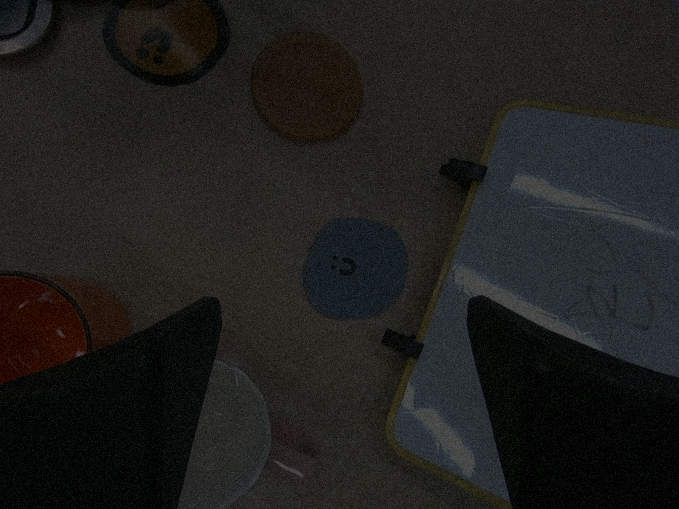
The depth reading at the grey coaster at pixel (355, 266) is 34cm.
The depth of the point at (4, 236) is 29cm.
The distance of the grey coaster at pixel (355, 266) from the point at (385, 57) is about 18cm.
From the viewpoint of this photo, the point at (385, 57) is 36cm away.
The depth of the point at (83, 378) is 8cm.
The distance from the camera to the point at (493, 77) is 38cm.
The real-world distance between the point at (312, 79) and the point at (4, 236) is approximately 25cm.
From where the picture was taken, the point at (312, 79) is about 34cm away.
